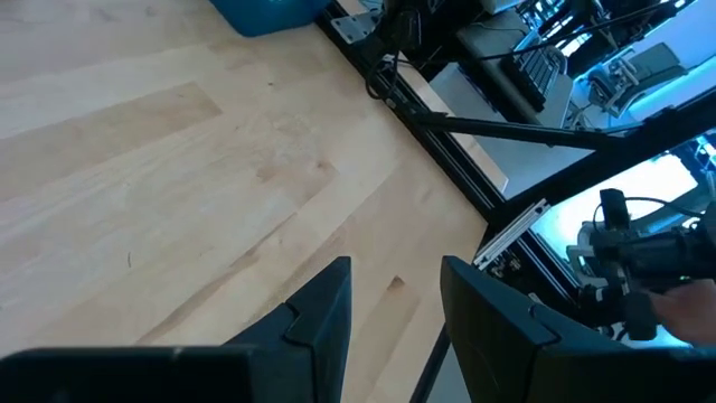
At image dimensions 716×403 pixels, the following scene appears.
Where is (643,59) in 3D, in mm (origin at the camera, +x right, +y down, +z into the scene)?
(2908, -1493, 3685)

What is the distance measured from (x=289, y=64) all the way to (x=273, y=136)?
0.144 metres

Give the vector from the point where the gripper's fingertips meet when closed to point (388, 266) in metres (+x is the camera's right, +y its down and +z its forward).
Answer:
(0.025, 0.059, 0.351)

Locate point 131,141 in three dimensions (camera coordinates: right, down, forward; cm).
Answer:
(-21.6, -6.0, 33.8)

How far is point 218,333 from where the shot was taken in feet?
1.012

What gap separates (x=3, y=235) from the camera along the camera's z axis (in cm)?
25.5

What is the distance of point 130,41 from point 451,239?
1.594 feet

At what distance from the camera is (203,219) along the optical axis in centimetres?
34.6

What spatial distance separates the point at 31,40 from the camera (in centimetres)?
32.7

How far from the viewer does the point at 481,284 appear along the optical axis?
8.4cm

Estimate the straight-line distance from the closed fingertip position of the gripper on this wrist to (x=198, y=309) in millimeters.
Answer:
258

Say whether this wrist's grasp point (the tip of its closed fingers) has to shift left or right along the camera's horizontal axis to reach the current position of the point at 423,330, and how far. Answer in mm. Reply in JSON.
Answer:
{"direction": "right", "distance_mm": 67}

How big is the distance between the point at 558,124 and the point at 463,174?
422 mm

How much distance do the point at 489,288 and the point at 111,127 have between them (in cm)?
37.4

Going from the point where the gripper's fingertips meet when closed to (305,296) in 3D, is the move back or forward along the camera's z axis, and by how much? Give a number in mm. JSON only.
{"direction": "back", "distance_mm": 31}

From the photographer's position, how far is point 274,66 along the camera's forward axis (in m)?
0.505

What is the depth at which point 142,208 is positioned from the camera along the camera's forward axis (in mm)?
318

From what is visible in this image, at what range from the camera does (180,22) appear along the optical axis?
43.9 cm

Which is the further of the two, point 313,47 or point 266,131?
point 313,47

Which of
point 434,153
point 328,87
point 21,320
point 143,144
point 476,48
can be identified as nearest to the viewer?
point 21,320

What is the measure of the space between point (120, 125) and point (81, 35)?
0.109m

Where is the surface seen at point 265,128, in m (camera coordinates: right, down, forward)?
(-0.117, -0.094, 0.444)

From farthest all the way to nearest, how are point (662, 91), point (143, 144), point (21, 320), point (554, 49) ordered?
point (662, 91) > point (554, 49) > point (143, 144) > point (21, 320)

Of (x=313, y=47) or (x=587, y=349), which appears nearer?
(x=587, y=349)

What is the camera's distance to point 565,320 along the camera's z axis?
0.067 meters

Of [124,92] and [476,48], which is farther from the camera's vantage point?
[476,48]

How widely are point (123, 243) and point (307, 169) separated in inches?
8.53
